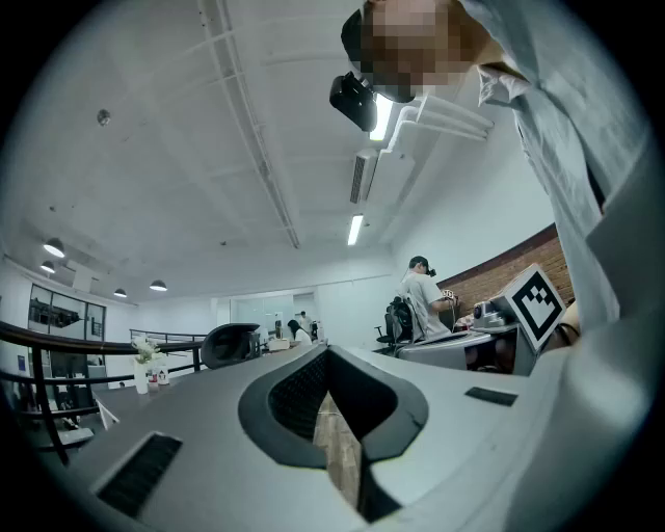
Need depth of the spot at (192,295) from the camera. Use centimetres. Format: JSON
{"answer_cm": 339}

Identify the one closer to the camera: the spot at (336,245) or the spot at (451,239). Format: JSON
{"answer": "spot at (451,239)"}

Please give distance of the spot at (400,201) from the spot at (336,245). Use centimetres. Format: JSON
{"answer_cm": 210}

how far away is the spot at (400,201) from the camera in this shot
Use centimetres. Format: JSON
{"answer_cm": 278}

